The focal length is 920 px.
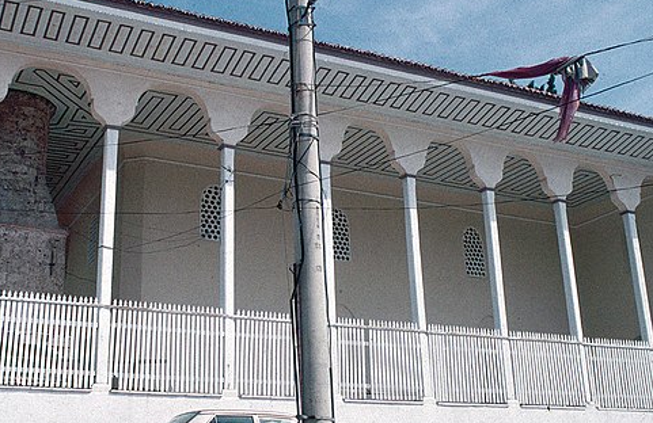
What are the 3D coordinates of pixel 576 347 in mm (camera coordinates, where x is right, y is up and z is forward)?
(3935, -2149, 14858)

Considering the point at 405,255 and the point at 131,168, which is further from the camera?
the point at 405,255

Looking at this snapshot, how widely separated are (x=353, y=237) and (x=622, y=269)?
19.4 feet

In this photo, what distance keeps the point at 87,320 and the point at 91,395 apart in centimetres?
89

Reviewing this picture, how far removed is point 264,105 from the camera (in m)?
13.2

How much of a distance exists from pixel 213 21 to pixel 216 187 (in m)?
5.03

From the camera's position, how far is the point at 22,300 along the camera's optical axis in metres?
10.5

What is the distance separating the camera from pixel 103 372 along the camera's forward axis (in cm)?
1077

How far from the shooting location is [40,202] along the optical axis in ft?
42.2

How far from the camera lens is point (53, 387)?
1038 cm

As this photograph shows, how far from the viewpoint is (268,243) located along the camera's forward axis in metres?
16.9

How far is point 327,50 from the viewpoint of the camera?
1266 cm

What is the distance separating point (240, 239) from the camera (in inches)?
655

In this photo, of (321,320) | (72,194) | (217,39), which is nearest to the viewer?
(321,320)

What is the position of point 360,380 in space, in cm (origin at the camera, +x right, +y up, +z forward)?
(45, -229, 1259)

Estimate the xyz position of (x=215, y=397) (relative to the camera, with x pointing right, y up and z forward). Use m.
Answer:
(-1.38, -2.31, 11.44)

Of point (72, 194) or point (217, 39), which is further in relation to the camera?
point (72, 194)

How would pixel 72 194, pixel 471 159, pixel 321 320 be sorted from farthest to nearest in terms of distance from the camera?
1. pixel 72 194
2. pixel 471 159
3. pixel 321 320

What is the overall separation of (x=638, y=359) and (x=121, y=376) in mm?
8798

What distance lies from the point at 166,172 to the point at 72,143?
5.64ft

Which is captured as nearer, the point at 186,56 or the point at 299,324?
the point at 299,324

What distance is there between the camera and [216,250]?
53.1 feet

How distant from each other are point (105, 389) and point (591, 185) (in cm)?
1182
